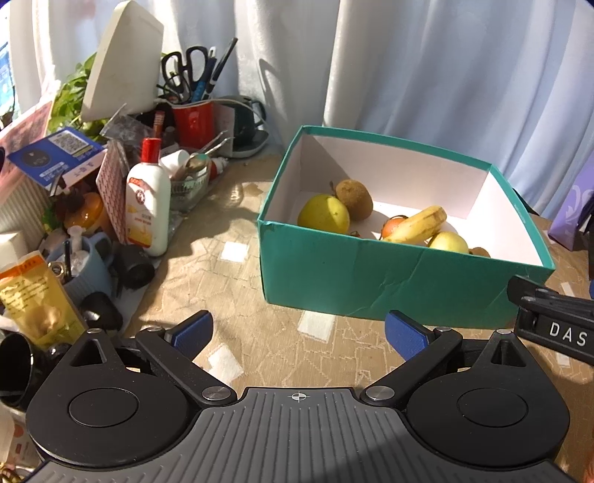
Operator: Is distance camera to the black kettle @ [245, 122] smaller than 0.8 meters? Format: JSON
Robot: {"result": true}
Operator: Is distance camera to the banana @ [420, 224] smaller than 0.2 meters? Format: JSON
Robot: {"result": false}
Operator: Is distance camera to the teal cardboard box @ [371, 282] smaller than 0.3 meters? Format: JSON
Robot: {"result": true}
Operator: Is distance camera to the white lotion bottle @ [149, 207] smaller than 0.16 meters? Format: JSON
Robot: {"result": false}
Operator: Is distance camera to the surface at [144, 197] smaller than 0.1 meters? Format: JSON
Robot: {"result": false}
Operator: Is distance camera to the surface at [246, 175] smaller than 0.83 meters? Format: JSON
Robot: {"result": true}
